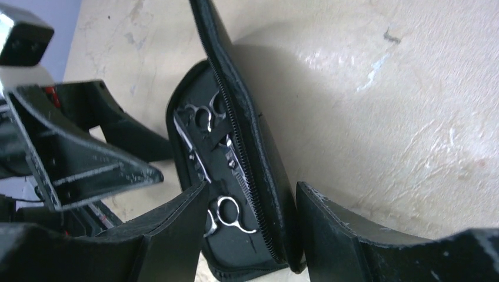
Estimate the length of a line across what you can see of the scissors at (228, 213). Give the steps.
Physical size ~ 3.6 cm
Edge pixels: (218, 198), (241, 231)
Size in pixels = sqrt((241 - 218)**2 + (231 - 198)**2) = 40 px
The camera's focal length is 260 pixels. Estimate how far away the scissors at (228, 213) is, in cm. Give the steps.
Distance from the camera = focal length * physical size / size in pixels = 260 * 3.6 / 40 = 23.4 cm
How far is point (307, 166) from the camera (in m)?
0.20
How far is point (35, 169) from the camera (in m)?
0.20
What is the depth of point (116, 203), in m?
0.36
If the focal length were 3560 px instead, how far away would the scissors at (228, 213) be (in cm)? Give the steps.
Distance from the camera = focal length * physical size / size in pixels = 3560 * 3.6 / 40 = 320.4 cm
